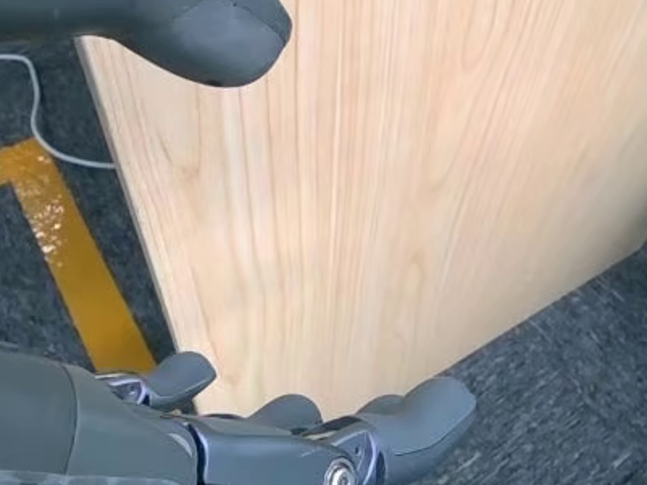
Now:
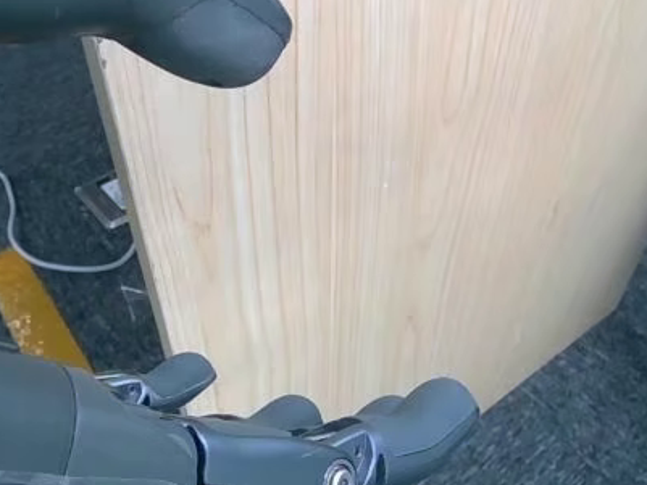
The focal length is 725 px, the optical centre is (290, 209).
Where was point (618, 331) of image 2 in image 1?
[639, 271]
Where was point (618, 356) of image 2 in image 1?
[634, 298]
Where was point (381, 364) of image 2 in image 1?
[382, 299]
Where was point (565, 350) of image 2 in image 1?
[580, 287]
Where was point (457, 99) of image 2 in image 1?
[480, 43]
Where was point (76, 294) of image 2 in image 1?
[95, 189]
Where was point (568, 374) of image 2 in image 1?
[580, 312]
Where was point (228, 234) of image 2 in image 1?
[219, 178]
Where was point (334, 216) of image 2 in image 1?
[336, 161]
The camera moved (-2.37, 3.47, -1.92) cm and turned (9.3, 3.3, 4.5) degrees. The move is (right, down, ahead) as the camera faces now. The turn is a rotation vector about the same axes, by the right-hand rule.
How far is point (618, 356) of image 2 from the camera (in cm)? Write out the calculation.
Same point in image 1: (634, 298)
Lens distortion: small
Without the rotation = (634, 298) rotated by (-9.3, -3.3, -4.5) degrees = (604, 391)
Disparity in y = 391 - 356 = 35 px
Pixels from centre = 391 - 209 = 182 px
Depth = (focal length * move down - pixels from centre * move ahead) / disparity = (725 * 3.47 - 182 * (-1.92)) / 35 = (2515.75 - (-349.44)) / 35 = 2865.19 / 35 = 81.9 cm
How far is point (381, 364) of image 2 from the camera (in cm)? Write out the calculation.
Same point in image 1: (382, 299)
Lens distortion: small
Without the rotation = (382, 299) rotated by (-9.3, -3.3, -4.5) degrees = (354, 415)
Disparity in y = 415 - 364 = 51 px
Pixels from centre = 415 - 209 = 206 px
Depth = (focal length * move down - pixels from centre * move ahead) / disparity = (725 * 3.47 - 206 * (-1.92)) / 51 = (2515.75 - (-395.52)) / 51 = 2911.27 / 51 = 57.1 cm
